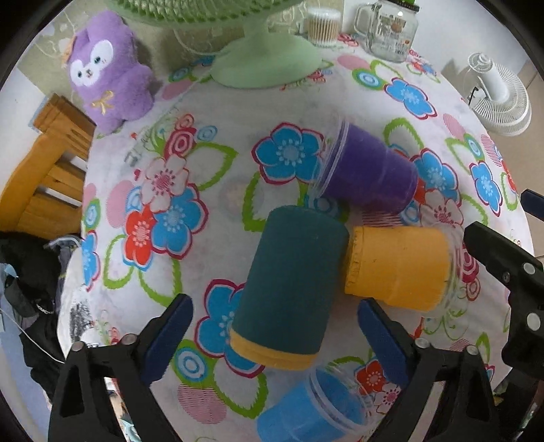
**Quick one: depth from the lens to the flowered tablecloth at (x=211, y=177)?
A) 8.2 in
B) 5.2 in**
A

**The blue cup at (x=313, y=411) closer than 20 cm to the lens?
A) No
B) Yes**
B

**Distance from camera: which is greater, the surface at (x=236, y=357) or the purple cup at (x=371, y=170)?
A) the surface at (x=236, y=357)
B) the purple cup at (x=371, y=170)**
A

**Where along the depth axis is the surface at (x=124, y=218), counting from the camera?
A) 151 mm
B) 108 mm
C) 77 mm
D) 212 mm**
D

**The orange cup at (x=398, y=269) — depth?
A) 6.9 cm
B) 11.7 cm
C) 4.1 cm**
B

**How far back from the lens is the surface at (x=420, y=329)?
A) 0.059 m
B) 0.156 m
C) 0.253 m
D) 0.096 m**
B

